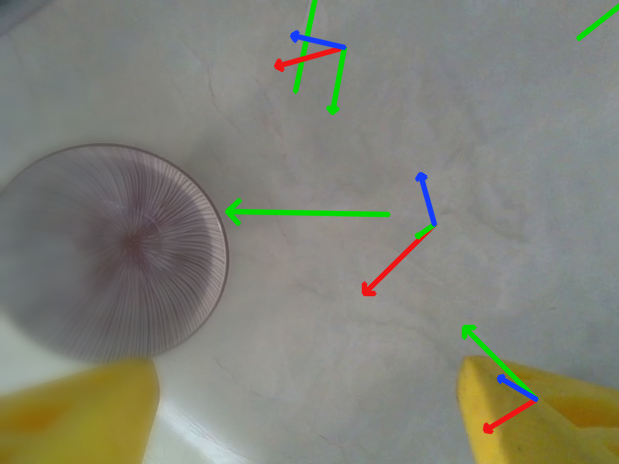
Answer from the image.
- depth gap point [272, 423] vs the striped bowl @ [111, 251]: 0.065 m.
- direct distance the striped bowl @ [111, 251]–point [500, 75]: 0.300 m.
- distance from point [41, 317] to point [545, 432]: 0.220 m.
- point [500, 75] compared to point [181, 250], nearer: Point [181, 250].
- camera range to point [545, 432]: 0.061 m.
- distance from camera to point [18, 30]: 0.207 m.
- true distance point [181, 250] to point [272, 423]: 0.158 m.
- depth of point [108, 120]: 0.226 m.
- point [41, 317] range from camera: 0.194 m.
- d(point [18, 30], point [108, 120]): 0.062 m.
